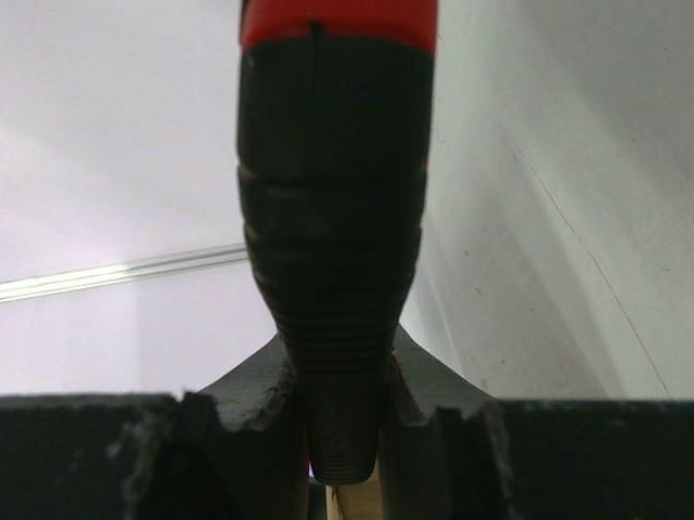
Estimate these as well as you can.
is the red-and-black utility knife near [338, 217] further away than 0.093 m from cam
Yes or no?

no

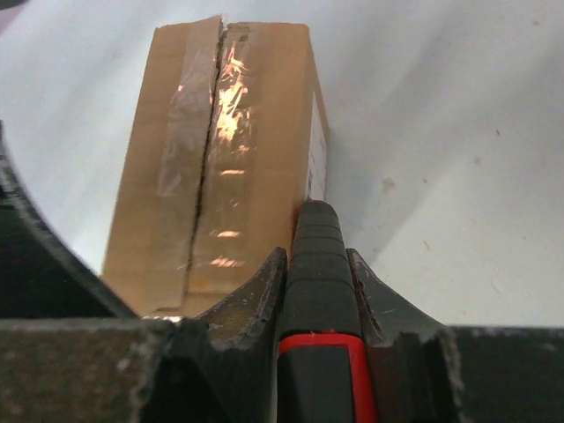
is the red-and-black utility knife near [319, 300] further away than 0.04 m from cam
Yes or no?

yes

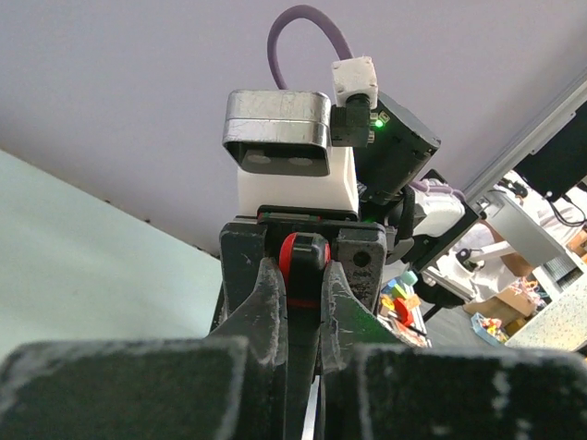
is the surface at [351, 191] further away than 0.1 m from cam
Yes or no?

yes

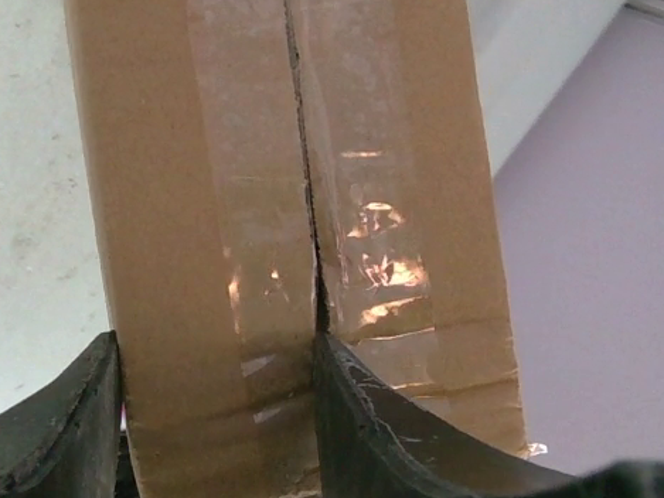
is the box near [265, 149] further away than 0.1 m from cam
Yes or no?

yes

